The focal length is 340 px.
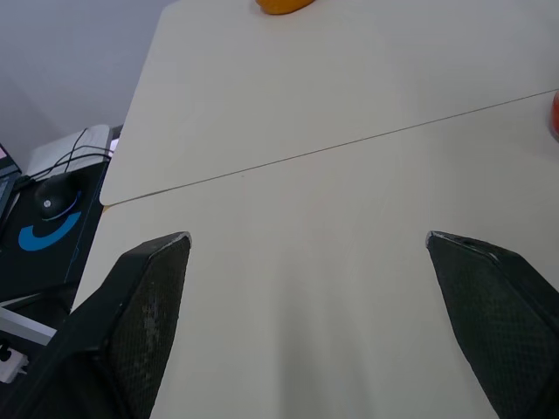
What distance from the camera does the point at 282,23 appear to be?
15.52 inches

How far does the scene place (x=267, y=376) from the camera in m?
0.169

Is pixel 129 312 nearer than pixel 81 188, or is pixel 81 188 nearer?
pixel 129 312

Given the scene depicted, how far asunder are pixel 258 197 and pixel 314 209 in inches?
1.74

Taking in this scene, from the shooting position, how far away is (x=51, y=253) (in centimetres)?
43.9

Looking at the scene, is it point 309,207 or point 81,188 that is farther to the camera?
point 81,188

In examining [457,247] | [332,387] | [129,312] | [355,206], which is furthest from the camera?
[355,206]

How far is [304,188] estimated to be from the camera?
0.238m

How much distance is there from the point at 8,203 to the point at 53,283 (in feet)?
0.678

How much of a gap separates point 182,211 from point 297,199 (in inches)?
3.49

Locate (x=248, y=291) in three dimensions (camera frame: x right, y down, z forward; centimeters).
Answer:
(-1.9, 4.6, 20.0)

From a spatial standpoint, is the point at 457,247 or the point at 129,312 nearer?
the point at 129,312

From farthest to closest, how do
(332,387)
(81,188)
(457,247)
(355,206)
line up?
(81,188) → (355,206) → (332,387) → (457,247)

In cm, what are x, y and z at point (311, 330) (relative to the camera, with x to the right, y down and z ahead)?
(1.6, 6.2, 17.8)

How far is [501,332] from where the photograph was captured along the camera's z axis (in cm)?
6.8

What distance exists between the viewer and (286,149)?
26.5 centimetres

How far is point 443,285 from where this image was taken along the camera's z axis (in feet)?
0.306

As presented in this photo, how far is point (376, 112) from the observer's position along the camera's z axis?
10.26 inches

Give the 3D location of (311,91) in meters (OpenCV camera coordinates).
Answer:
(0.027, -0.105, 0.299)

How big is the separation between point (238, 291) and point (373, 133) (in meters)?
0.146

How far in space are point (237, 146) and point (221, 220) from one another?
0.242ft

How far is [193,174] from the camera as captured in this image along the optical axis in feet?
0.913

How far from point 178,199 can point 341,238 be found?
0.132m
